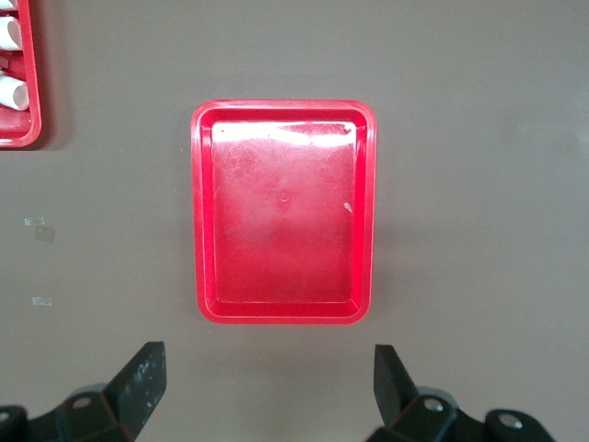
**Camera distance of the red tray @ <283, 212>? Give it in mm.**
551 mm

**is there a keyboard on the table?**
No, no keyboard in view.

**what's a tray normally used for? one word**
Holding

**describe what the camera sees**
An empty red tray sits on a grey surface, with black gripper fingers at the bottom and part of another red container holding white objects at the top left.

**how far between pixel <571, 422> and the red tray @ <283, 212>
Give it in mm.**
605 mm

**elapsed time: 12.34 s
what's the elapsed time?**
12.34 s

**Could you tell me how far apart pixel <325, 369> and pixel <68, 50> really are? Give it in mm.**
634 mm

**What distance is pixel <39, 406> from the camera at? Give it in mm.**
605 mm

